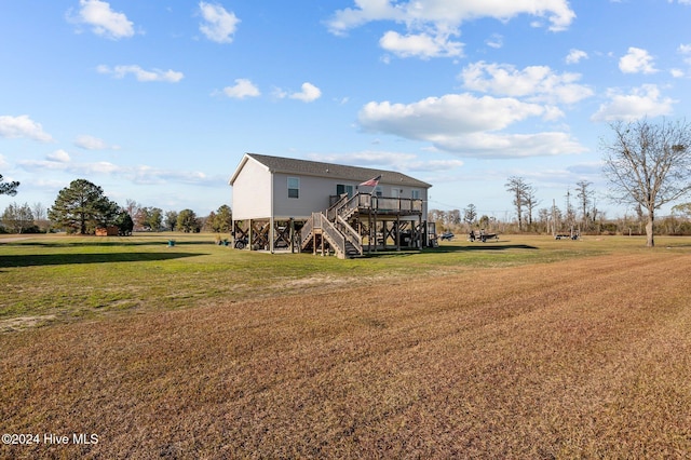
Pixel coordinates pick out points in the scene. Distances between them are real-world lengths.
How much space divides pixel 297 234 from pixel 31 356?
23.6 meters

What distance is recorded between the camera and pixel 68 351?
5566 mm

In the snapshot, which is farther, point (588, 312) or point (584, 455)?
point (588, 312)

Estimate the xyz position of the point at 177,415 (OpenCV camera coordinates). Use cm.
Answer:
(-159, 175, 374)

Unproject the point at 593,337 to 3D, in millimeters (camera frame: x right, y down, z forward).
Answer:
(3951, 1713, 6309)

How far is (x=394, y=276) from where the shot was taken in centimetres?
1377

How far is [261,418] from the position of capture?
3.68 meters

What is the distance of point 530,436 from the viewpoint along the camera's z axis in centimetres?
339

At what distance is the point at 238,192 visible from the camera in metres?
31.9

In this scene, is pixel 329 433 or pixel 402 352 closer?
pixel 329 433

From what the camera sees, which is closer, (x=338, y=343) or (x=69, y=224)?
(x=338, y=343)

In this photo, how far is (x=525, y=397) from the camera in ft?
13.6

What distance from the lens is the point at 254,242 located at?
30.7 metres

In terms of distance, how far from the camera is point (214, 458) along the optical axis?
309cm

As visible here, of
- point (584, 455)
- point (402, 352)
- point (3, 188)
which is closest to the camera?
point (584, 455)

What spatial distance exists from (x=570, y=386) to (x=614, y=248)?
32594 mm

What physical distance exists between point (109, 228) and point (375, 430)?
203 feet

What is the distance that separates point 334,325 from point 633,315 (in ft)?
19.4

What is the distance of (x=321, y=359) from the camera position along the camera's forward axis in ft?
17.3

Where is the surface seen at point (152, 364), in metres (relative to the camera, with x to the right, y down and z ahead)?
(-2.46, 1.72, 5.06)

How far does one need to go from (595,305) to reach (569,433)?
645 cm

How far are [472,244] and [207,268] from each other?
3010 cm

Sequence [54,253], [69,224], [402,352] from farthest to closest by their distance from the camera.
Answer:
[69,224]
[54,253]
[402,352]
